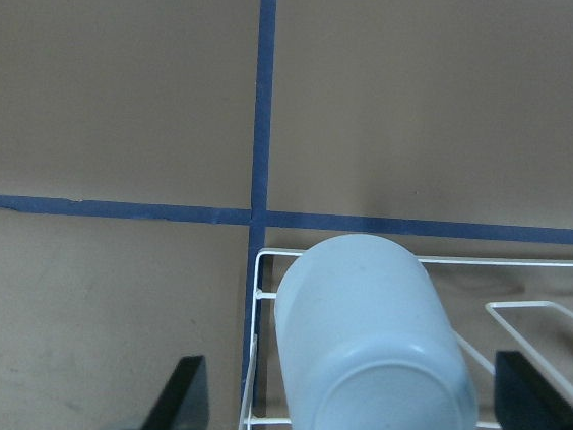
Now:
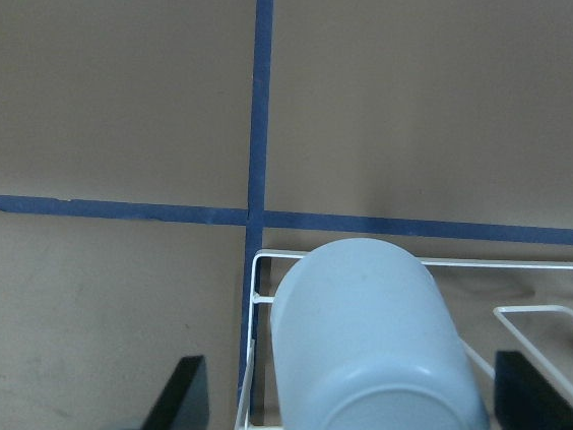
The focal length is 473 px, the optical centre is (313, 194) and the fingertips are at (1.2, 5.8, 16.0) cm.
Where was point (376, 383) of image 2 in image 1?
[373, 359]
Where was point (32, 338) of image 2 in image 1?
[43, 333]
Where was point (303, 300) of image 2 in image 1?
[305, 290]
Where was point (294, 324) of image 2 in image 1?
[297, 311]
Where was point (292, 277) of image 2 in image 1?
[293, 271]
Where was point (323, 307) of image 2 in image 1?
[324, 295]
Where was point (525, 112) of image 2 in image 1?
[517, 117]
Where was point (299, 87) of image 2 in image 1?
[300, 94]
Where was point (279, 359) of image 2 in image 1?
[284, 345]
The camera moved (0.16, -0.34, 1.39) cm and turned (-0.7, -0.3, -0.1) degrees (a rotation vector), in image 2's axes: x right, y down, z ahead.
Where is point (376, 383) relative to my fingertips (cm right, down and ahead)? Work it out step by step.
Match in image 1: (373, 359)
Lens distortion: small
Corrected for the turn = (373, 359) rotated by (0.7, 0.3, 0.1) degrees = (375, 353)
Shift in y = 353 − 383 = -30 px
Pixels from centre = 353 − 194 = 159 px
Depth = (focal length × move down − pixels from centre × move ahead) / shift = (473 × (-0.34) − 159 × 1.39) / (-30) = (-160.82 − 221.01) / (-30) = -381.83 / (-30) = 12.7 cm
Right of the camera = (x − centre x) × depth / focal length = (376 − 313) × 12.7 / 473 = 1.7 cm
Down from the camera = (y − centre y) × depth / focal length = (383 − 194) × 12.7 / 473 = 5.1 cm
Offset = (right, down, depth) − fingertips = (1.7, 5.1, 12.7) − (1.2, 5.8, 16.0) = (0.5, -0.7, -3.3) cm
Would the fingertips close on that exact spot? maybe
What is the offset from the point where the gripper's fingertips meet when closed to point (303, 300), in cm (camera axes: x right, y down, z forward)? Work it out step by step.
Match in image 1: (305, 290)
Lens distortion: small
Corrected for the turn = (305, 290) rotated by (0.7, 0.3, 0.1) degrees = (307, 284)
Shift in y = 284 − 300 = -16 px
Pixels from centre = 284 − 194 = 90 px
Depth = (focal length × move down − pixels from centre × move ahead) / shift = (473 × (-0.34) − 90 × 1.39) / (-16) = (-160.82 − 125.1) / (-16) = -285.92 / (-16) = 17.9 cm
Right of the camera = (x − centre x) × depth / focal length = (303 − 313) × 17.9 / 473 = -0.4 cm
Down from the camera = (y − centre y) × depth / focal length = (300 − 194) × 17.9 / 473 = 4.0 cm
Offset = (right, down, depth) − fingertips = (-0.4, 4.0, 17.9) − (1.2, 5.8, 16.0) = (-1.6, -1.8, 1.9) cm
Would the fingertips close on that exact spot? no
